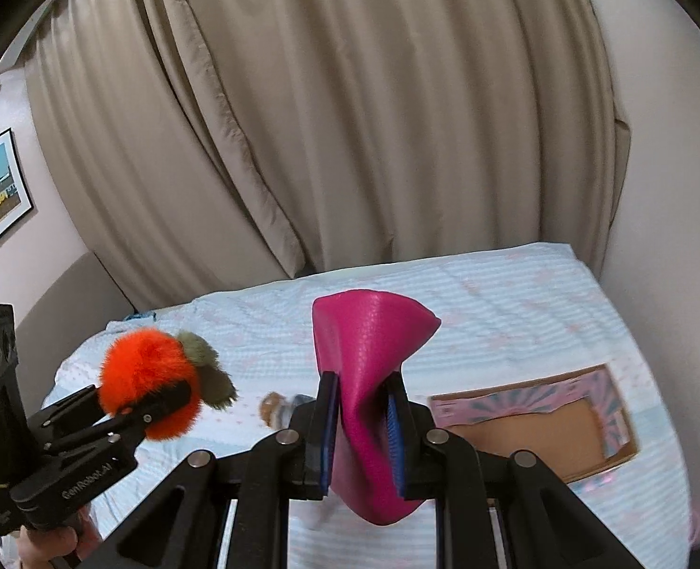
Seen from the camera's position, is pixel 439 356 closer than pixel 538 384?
No

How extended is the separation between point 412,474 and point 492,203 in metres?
0.84

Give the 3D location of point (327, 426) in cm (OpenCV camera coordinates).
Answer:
(-0.7, 4.2, 7.8)

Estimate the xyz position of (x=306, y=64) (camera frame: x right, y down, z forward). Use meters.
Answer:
(-0.109, -0.541, 0.554)

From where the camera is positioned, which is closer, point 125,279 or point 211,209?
point 211,209

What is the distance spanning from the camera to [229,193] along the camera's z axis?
789 millimetres

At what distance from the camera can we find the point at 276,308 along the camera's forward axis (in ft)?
2.69

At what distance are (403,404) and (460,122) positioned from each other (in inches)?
29.46

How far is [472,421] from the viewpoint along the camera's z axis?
1.316 feet

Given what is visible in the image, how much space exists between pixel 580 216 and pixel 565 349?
1.734ft

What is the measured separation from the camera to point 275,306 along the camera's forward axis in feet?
2.72

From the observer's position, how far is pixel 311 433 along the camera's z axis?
2.95 inches

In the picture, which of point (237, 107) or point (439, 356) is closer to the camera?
point (439, 356)

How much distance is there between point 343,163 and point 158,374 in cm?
72.1

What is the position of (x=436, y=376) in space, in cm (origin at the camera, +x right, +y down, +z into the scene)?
(16.5, 17.3, 51.5)

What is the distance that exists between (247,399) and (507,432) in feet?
1.75

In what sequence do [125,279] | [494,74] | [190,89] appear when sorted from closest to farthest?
1. [494,74]
2. [190,89]
3. [125,279]

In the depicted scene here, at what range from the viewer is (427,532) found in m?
0.29

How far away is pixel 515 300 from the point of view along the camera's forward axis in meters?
0.58

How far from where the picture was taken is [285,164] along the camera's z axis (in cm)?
78.6

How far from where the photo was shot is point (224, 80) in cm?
59.8

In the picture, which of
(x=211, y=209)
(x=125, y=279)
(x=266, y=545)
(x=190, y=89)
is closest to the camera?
(x=266, y=545)

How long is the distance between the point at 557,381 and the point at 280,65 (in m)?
0.91
